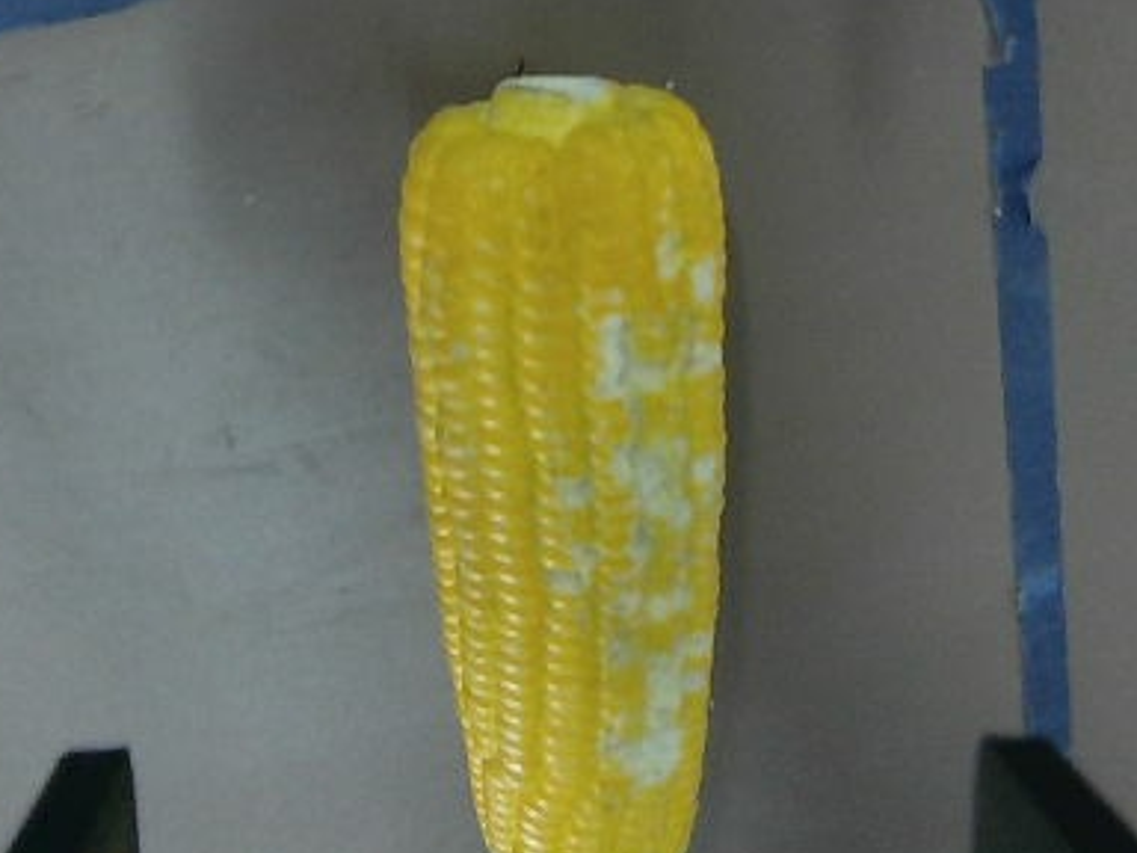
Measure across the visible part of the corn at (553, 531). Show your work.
Real span ≈ 4.6 cm
Edges: (430, 531), (715, 531)
Span in the image = 715 - 430 = 285 px
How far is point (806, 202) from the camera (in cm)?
24.4
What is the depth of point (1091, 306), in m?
0.255
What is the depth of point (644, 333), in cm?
20.2
